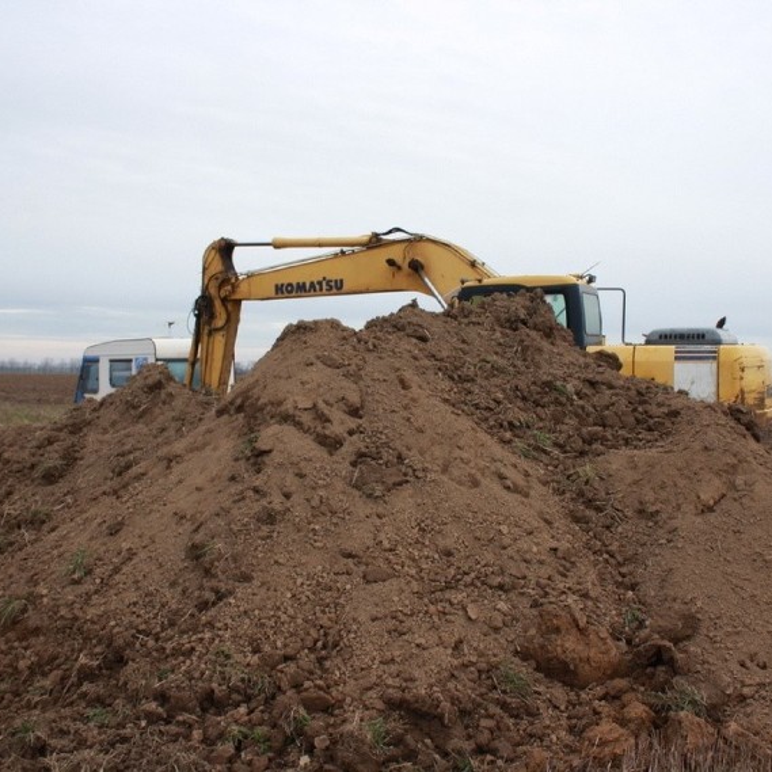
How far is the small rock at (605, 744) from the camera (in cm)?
396.1
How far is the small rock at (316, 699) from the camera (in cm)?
406.4
